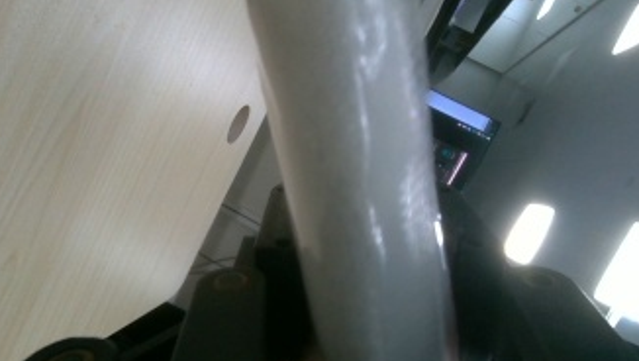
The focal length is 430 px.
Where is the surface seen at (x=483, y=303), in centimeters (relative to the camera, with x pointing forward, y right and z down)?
(7.3, 2.8, 2.1)

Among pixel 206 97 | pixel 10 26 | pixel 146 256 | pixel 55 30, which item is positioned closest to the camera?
pixel 10 26

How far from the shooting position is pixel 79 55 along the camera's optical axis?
8.68 inches

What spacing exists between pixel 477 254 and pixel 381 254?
0.071 ft

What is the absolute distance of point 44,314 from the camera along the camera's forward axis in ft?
1.012

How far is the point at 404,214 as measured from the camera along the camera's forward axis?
0.213 ft

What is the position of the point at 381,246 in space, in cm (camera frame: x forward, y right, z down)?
(6.5, 0.9, 1.0)

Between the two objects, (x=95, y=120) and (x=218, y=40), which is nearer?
(x=95, y=120)

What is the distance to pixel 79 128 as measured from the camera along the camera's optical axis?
0.810 ft

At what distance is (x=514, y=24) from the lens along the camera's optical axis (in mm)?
2925

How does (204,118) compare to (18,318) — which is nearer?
(18,318)

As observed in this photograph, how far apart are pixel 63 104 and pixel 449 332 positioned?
23.1 cm

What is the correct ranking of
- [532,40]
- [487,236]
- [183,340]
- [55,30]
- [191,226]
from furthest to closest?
[532,40] > [191,226] > [55,30] > [487,236] > [183,340]

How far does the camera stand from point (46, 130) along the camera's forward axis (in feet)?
0.730

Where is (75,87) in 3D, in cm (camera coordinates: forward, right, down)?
(22.8, -13.1, -5.0)

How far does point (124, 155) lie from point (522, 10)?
3.192 meters

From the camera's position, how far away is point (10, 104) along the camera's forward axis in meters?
0.195

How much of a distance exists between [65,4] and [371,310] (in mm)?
208

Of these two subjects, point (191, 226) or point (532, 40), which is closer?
point (191, 226)

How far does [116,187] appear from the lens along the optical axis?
31.6 cm

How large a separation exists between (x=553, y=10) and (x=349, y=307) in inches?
135.69

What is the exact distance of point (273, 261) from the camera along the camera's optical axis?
7.7cm

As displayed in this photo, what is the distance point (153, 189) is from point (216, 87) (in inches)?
4.32
